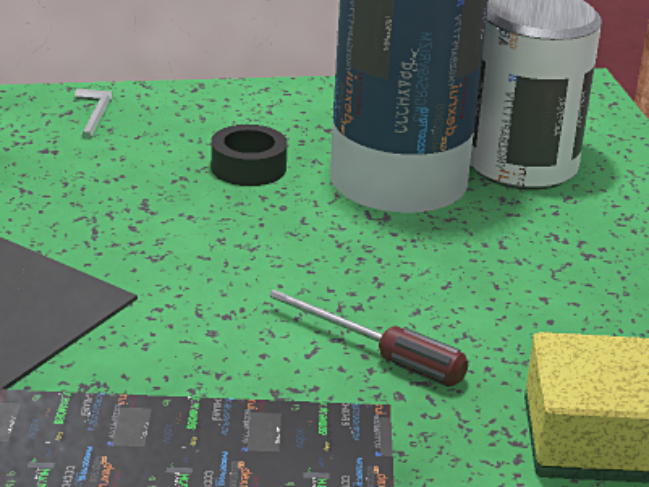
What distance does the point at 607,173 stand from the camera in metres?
0.92

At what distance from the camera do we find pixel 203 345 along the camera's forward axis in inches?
29.13

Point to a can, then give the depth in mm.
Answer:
(534,88), 857 mm

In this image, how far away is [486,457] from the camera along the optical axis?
0.67 metres

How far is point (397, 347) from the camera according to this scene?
28.40 inches

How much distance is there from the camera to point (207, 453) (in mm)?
636

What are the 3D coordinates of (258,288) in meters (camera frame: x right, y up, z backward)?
(-0.036, -0.025, -0.787)

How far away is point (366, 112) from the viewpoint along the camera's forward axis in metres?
0.84

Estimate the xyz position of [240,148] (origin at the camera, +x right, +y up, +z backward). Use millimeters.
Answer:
(-54, 61, -915)

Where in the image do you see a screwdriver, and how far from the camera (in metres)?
[400, 345], 0.720 metres

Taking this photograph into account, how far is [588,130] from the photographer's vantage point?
0.98 meters

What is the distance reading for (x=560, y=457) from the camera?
0.66 metres
